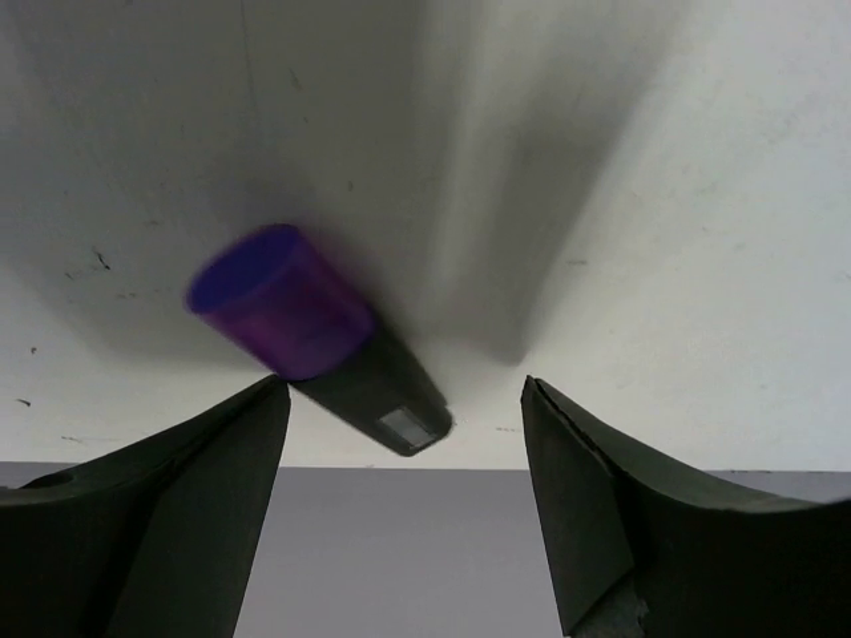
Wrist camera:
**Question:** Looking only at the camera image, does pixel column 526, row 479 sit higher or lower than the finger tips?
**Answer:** lower

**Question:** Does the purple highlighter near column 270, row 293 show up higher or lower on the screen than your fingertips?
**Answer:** higher

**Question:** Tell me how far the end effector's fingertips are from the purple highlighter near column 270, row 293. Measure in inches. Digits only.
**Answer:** 2.4

